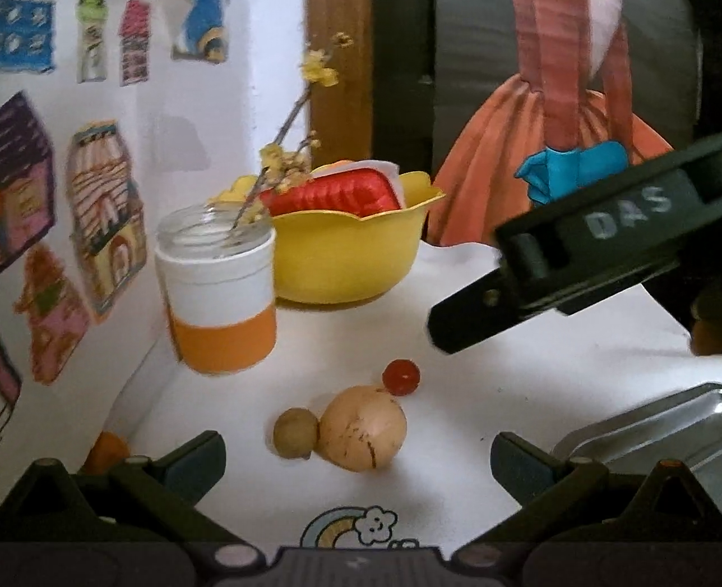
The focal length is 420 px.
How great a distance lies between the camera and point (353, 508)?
0.608 ft

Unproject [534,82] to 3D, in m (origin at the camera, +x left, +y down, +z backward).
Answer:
(-0.305, -0.382, -0.626)

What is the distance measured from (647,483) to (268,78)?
517 millimetres

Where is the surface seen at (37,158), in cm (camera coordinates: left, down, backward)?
(13.8, -6.3, -13.2)

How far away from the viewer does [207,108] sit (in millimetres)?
333

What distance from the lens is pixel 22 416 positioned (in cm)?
12.3

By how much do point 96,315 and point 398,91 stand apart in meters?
0.613

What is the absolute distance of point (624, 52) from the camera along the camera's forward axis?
58.0 cm

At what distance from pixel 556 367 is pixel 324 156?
13.97 inches

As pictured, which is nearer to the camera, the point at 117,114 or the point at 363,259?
the point at 117,114

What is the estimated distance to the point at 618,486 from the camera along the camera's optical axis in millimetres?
74

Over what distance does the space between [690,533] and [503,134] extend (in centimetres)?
73.0

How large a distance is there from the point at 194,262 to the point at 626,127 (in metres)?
0.807

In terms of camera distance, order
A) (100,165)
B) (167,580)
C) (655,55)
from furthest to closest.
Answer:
(655,55) > (100,165) > (167,580)

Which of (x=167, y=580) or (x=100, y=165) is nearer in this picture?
(x=167, y=580)

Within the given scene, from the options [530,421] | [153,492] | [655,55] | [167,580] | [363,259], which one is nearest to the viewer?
[167,580]

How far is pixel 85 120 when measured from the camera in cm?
16.7

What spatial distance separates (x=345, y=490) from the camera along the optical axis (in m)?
0.196

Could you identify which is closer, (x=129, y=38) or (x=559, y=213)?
(x=559, y=213)

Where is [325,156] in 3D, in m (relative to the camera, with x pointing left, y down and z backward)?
(0.042, -0.168, -0.489)

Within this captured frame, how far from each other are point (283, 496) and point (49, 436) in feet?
0.393

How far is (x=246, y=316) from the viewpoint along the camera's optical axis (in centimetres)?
26.8

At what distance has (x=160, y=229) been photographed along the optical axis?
0.257m
